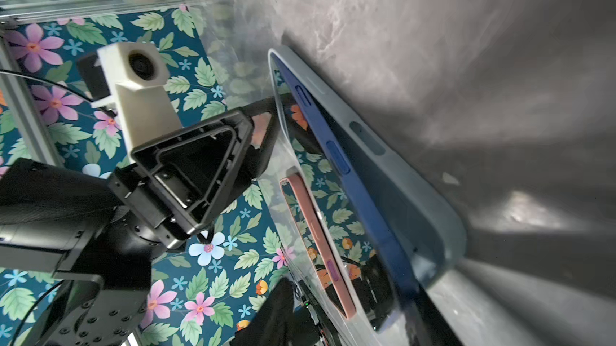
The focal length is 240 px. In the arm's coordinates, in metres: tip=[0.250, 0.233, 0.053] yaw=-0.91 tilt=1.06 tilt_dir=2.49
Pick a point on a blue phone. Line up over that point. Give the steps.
Blue phone: pixel (343, 165)
Spot straight below the gripper: (415, 240)
Error right in the picture ≈ -0.024 m
Error up in the picture ≈ 0.035 m
Picture right, in the arm's axes = (cos(yaw), sin(yaw)) = (cos(-0.91), sin(-0.91)) = (0.614, -0.790)
Picture up, in the arm's axes = (-sin(yaw), cos(yaw)) = (0.790, 0.614)
Move = error right × picture right + error up × picture up = -0.024 × (0.614, -0.790) + 0.035 × (0.790, 0.614) = (0.013, 0.040) m
New position = tip + move = (0.250, 0.233) + (0.013, 0.040) = (0.263, 0.273) m
Distance to move = √(0.013² + 0.040²) = 0.042 m
Already lined up (within 0.02 m)? 0.042 ≥ 0.02, so no
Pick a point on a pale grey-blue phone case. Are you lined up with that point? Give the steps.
Pale grey-blue phone case: pixel (414, 203)
Spot straight below the gripper: (415, 240)
Error right in the picture ≈ 0.001 m
Error up in the picture ≈ 0.032 m
Picture right, in the arm's axes = (cos(yaw), sin(yaw)) = (cos(-0.91), sin(-0.91)) = (0.614, -0.790)
Picture up, in the arm's axes = (-sin(yaw), cos(yaw)) = (0.790, 0.614)
Move = error right × picture right + error up × picture up = 0.001 × (0.614, -0.790) + 0.032 × (0.790, 0.614) = (0.026, 0.019) m
New position = tip + move = (0.250, 0.233) + (0.026, 0.019) = (0.276, 0.252) m
Distance to move = √(0.026² + 0.019²) = 0.032 m
Lined up (within 0.02 m)? 0.032 ≥ 0.02, so no
